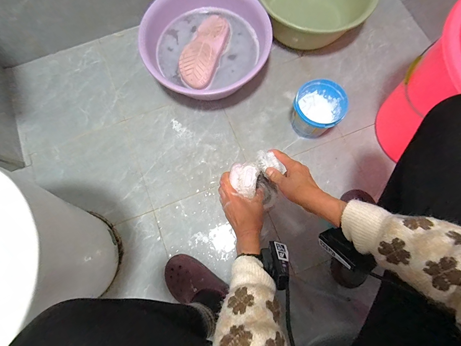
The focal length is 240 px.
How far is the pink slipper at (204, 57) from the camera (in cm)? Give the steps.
Opposite edges: (218, 15), (187, 86)
True size across the line of sight ≈ 22.4 cm
Apparent size = √((218 - 187)² + (86 - 15)²) = 77 px
Distance = focal length · true size / apparent size = 240 · 22.4 / 77 = 69.8 cm
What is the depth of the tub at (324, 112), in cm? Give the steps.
Opposite edges: (318, 79), (318, 137)
True size across the line of sight ≈ 16.2 cm
Apparent size = 137 - 79 = 58 px
Distance = focal length · true size / apparent size = 240 · 16.2 / 58 = 67.0 cm
